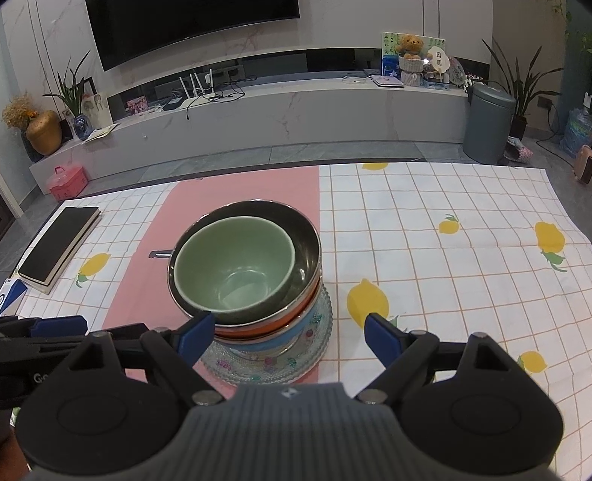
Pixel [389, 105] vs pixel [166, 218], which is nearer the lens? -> Between pixel [389, 105] and pixel [166, 218], the one that comes first in depth is pixel [166, 218].
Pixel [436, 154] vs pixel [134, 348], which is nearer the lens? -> Between pixel [436, 154] and pixel [134, 348], the one that comes first in depth is pixel [134, 348].
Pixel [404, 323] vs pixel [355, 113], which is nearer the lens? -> Between pixel [404, 323] and pixel [355, 113], the one that comes first in depth is pixel [404, 323].
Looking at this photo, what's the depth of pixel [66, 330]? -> The depth of pixel [66, 330] is 15.5 centimeters.
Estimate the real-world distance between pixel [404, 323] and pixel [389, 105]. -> The 3D distance between pixel [404, 323] and pixel [389, 105] comes to 133.1 centimeters.
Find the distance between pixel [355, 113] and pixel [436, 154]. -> The real-world distance between pixel [355, 113] and pixel [436, 154] is approximately 48.4 centimeters.
